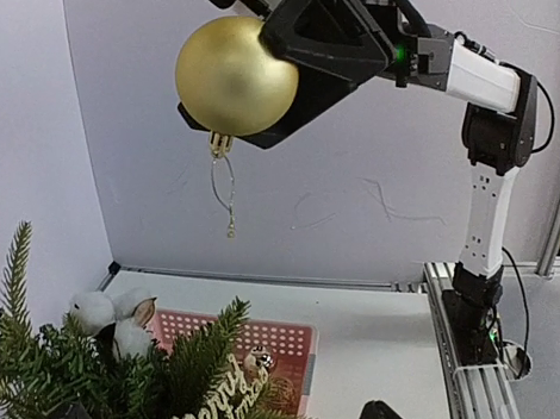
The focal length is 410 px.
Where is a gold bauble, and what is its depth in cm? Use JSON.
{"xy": [235, 89], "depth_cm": 16.1}
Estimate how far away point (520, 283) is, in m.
0.704
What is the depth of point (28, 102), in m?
0.657
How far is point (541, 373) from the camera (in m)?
0.518
